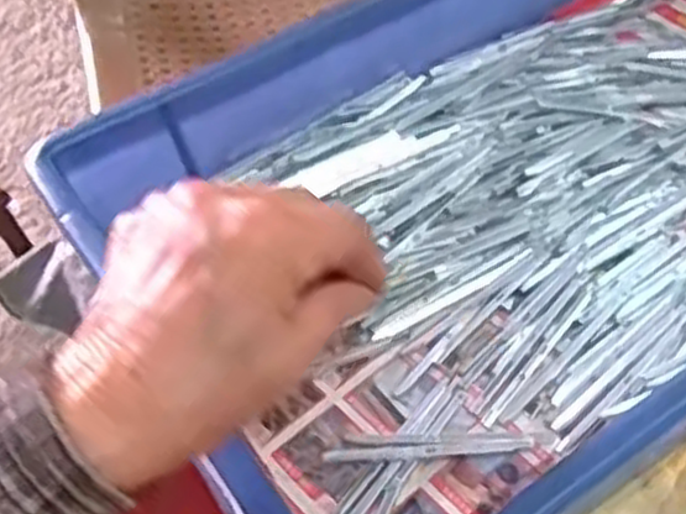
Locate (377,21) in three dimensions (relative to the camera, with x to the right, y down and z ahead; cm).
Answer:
(2.0, -12.0, 49.1)

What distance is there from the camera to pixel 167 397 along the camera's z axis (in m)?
0.266

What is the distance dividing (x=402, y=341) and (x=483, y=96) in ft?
0.499

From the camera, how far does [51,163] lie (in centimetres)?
44.5

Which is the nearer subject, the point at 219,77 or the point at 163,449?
the point at 163,449

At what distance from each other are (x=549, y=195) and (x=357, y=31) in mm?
131

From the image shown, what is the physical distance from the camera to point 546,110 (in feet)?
1.600

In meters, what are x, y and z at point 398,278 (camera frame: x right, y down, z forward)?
(0.028, 0.011, 0.438)

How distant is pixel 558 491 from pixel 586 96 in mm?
270

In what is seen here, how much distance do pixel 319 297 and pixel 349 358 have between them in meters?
0.114

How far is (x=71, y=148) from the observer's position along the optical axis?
1.461 feet

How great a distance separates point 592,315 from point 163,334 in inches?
8.57

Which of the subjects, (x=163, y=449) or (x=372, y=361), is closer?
(x=163, y=449)

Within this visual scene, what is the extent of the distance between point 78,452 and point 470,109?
0.303 meters

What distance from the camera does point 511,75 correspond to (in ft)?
1.650

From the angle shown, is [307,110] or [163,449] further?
[307,110]

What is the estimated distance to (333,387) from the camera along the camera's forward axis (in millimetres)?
415

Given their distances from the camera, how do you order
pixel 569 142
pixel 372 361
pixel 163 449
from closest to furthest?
pixel 163 449, pixel 372 361, pixel 569 142

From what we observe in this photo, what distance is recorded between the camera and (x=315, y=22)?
47.5 centimetres

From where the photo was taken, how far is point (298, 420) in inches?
16.06

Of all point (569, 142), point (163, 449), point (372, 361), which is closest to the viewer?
point (163, 449)

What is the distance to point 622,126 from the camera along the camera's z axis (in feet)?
1.576

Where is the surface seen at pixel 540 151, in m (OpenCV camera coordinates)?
(0.103, -0.055, 0.468)
